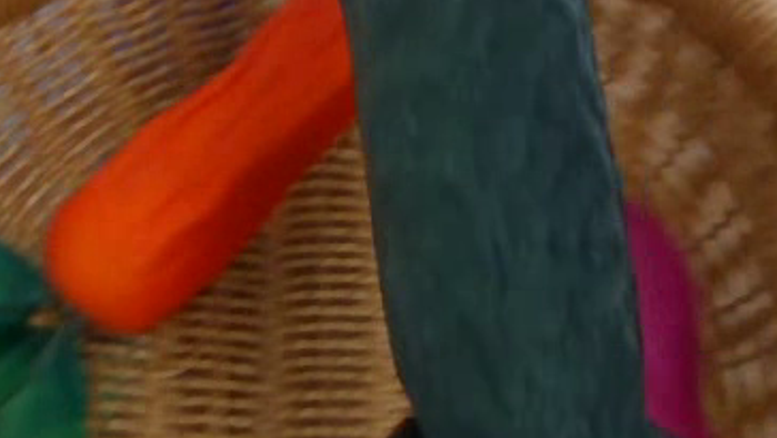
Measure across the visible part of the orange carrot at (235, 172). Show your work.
Actual span ≈ 3.7 cm
Endpoints: (173, 108), (273, 210)
Span in pixels = √((273 − 173)² + (210 − 108)²) = 143 px
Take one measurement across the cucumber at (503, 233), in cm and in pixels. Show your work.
Actual span ≈ 3.2 cm
Endpoints: (376, 254), (623, 215)
Span in pixels = √((623 − 376)² + (254 − 215)²) = 250 px
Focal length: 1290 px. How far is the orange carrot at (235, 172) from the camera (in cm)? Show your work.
Depth = focal length × actual span ÷ span in pixels = 1290 × 3.7 ÷ 143 = 33.4 cm
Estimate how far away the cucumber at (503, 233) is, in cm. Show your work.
Depth = focal length × actual span ÷ span in pixels = 1290 × 3.2 ÷ 250 = 16.5 cm
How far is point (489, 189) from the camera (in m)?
0.159
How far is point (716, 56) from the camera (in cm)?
30.8
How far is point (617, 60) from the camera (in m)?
0.330
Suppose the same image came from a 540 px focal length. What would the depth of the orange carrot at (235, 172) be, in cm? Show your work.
Depth = focal length × actual span ÷ span in pixels = 540 × 3.7 ÷ 143 = 14.0 cm
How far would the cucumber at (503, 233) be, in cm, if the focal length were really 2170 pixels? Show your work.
Depth = focal length × actual span ÷ span in pixels = 2170 × 3.2 ÷ 250 = 27.8 cm
